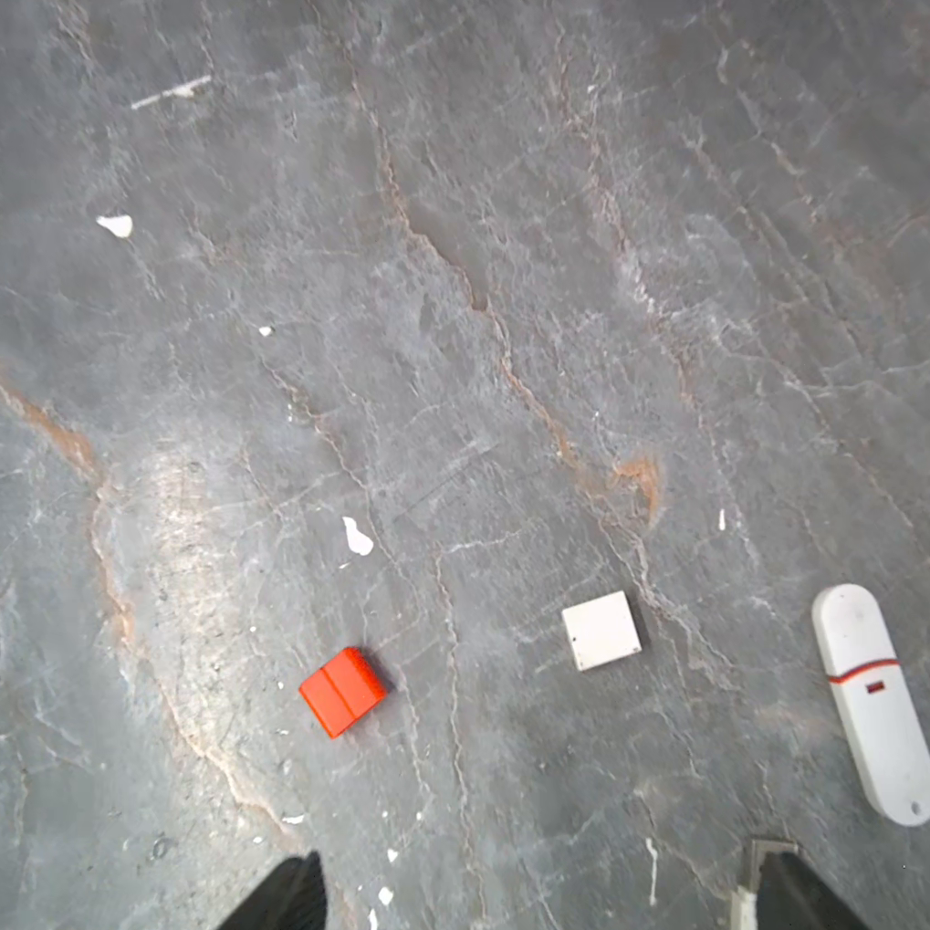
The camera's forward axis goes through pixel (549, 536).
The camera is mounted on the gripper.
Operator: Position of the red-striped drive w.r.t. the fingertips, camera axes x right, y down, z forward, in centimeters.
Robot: 8.9, -0.8, 6.9
